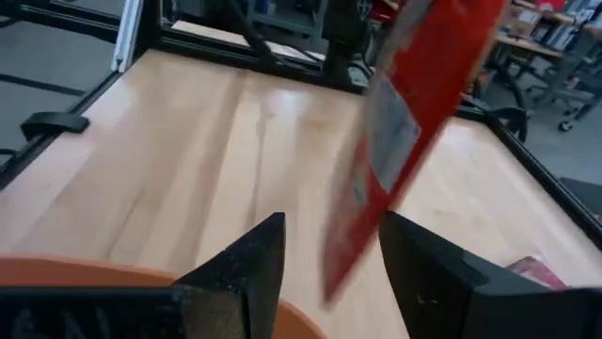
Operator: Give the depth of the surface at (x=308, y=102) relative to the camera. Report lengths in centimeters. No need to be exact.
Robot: 54 centimeters.
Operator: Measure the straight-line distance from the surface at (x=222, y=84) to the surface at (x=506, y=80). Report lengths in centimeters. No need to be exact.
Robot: 337 centimeters.
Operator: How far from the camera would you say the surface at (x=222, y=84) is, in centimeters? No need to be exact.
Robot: 52 centimeters.
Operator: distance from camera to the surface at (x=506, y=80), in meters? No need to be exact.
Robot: 2.99 meters.
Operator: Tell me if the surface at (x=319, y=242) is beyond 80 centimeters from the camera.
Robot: No.
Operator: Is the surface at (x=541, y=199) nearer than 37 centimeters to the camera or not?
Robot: No.
